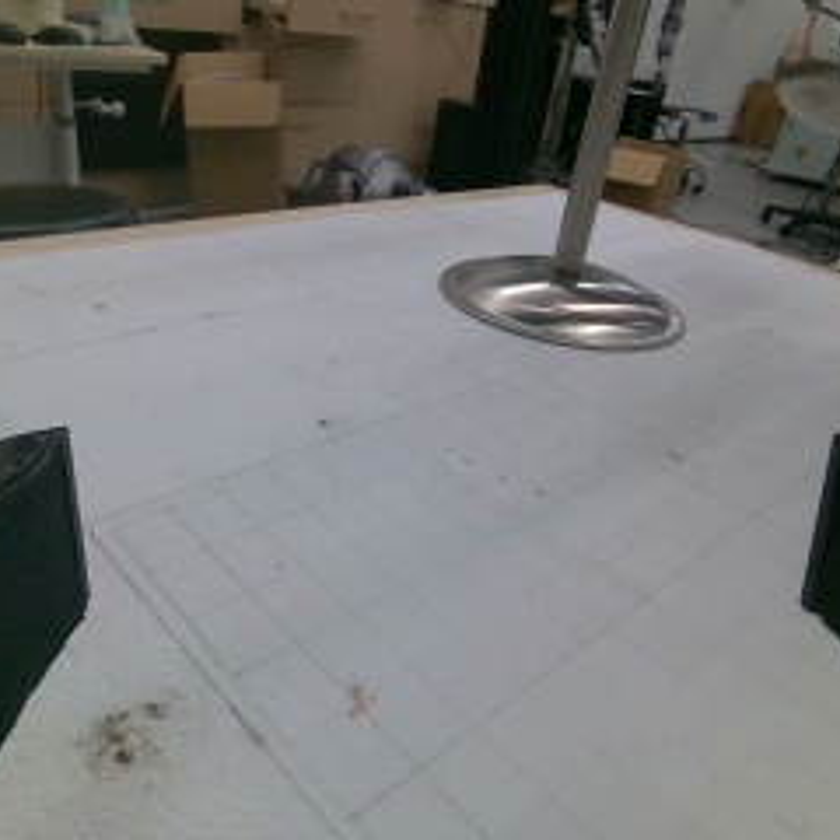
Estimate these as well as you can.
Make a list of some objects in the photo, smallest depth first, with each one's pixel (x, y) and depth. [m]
silver metal stand: [561, 299], 0.459 m
cardboard box: [229, 103], 2.171 m
cardboard box: [316, 71], 2.810 m
cardboard box: [309, 134], 2.899 m

